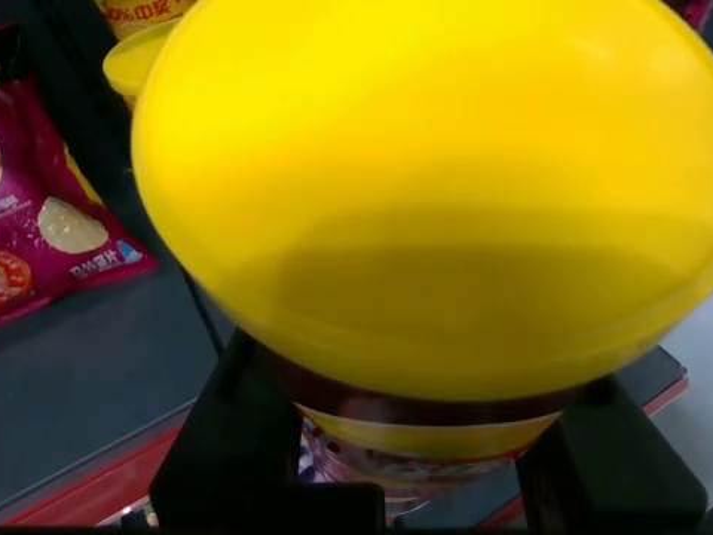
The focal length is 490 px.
For this image, determine the depth of pixel (12,158). [cm] Roughly is fine. Say it as you would aloud. Answer: thirty-seven centimetres
Using depth, how far is pixel (143,260) from pixel (82,69) (cm)? Roughly is fine. Say it as you would aloud. Answer: eighteen centimetres
i need the depth for pixel (40,361)
[cm] Roughly is fine. Say it as you would aloud. Answer: thirty-seven centimetres
which one is more distant pixel (667,400) or pixel (143,260) Answer: pixel (667,400)
how about pixel (79,286), is it farther than 60 centimetres from the camera
Yes or no? Answer: no
